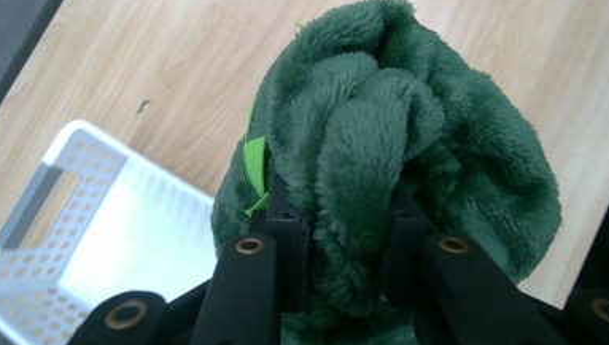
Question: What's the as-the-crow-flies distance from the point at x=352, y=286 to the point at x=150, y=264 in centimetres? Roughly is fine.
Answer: ~30cm

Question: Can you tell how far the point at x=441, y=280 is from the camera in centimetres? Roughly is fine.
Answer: It's 6cm away.

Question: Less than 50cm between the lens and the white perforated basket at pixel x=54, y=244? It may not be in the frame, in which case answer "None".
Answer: yep

